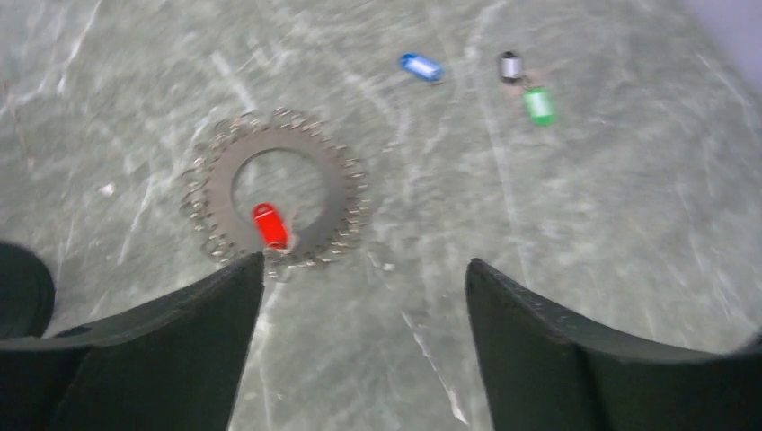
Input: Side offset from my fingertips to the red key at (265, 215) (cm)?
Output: From here, 10.0 cm left.
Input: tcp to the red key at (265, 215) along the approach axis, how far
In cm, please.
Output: Around 14.3 cm to go.
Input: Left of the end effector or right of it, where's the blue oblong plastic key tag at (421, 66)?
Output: Right, as far as I can tell.
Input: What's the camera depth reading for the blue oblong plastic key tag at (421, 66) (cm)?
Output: Maybe 43.8 cm.
